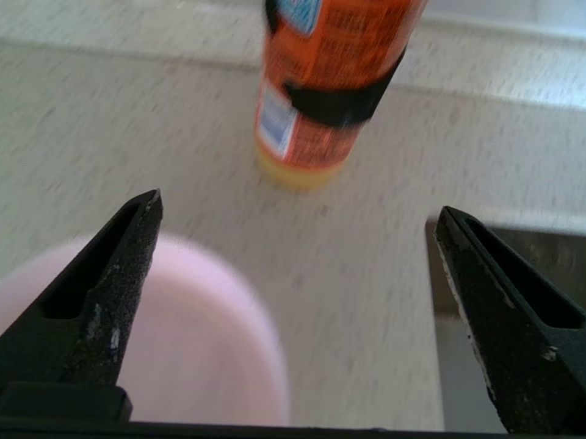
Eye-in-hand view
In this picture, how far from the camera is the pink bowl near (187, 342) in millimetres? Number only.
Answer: 176
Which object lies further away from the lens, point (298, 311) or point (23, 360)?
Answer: point (298, 311)
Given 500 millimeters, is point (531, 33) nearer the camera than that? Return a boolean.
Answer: true
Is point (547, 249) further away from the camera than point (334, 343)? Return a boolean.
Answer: true
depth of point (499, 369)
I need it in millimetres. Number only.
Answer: 90
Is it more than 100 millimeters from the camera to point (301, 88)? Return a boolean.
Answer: true
